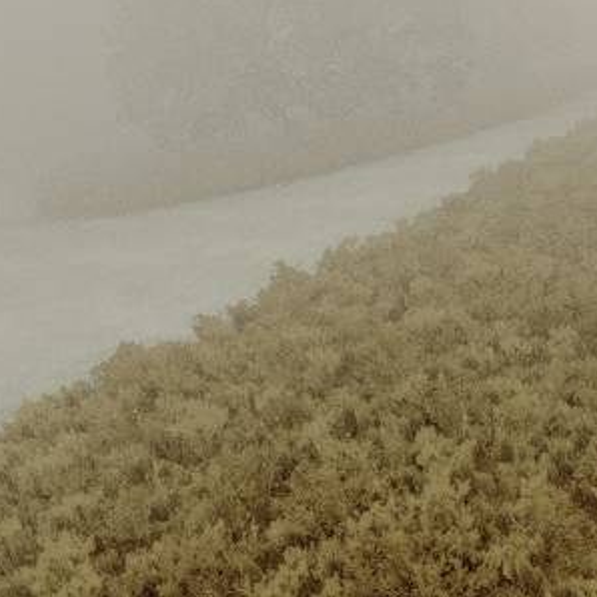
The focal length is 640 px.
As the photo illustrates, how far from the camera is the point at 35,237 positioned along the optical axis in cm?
2814

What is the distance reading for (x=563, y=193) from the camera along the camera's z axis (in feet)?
48.1

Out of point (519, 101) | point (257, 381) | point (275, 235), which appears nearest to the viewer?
point (257, 381)

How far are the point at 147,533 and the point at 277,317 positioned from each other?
17.0 ft

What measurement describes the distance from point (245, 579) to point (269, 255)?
43.7ft

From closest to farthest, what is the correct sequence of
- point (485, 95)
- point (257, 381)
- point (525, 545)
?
point (525, 545) < point (257, 381) < point (485, 95)

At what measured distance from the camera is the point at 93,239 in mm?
25226

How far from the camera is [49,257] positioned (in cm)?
2378

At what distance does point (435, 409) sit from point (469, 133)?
2774 cm

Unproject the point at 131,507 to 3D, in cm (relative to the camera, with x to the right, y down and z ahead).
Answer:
(-171, 221, 671)

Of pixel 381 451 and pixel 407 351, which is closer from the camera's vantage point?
pixel 381 451

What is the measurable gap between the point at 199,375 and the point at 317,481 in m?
4.57

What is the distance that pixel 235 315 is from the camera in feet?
39.6

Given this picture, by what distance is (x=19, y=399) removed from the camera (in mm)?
11557

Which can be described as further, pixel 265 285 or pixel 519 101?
pixel 519 101

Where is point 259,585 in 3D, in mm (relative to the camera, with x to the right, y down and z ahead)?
(-285, 2180, 4680)

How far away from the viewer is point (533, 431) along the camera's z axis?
239 inches

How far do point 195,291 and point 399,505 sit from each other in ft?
37.1

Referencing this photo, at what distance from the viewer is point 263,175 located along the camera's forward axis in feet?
97.4

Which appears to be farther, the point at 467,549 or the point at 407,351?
the point at 407,351

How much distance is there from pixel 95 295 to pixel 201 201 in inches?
437
